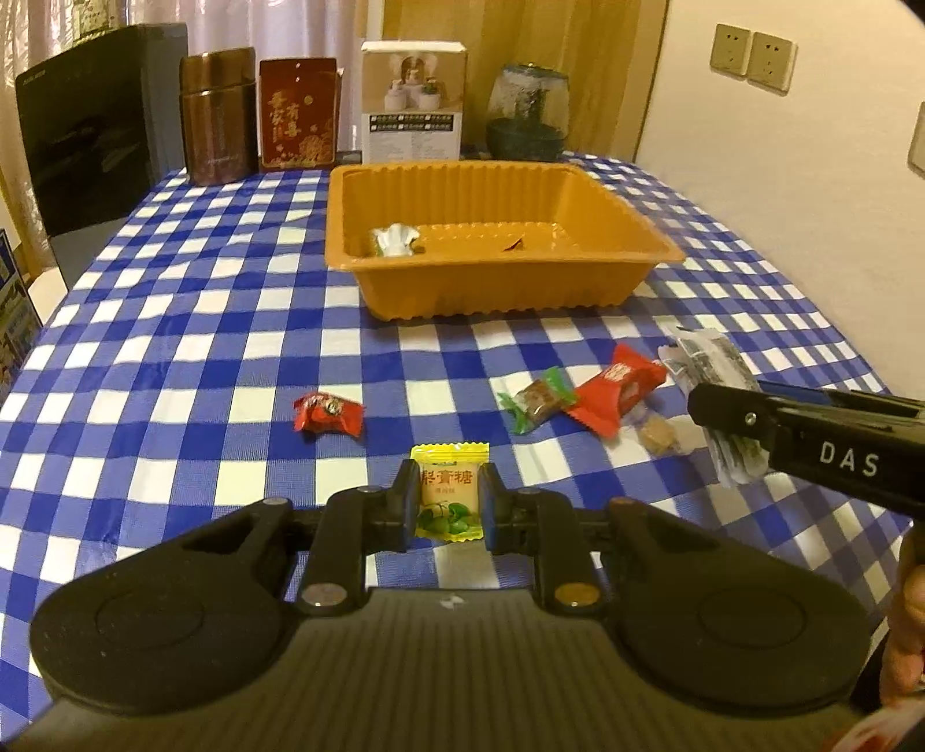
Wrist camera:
where is the white wrapper relative to the camera? answer as x, y, z in cm, using x right, y down, z forward. -> (-4.9, -11.0, 36.8)
How many cm is the tan sweet from the camera along each axis? The axes are x right, y down, z forward; give signed x, y, z. -> (12.7, 4.3, 24.1)
Hey, could you tell me where the brown canister sits relative to the gripper camera? Give me x, y, z in cm, with the axes defined as x right, y down, z forward. -> (-31.2, -33.4, 44.6)
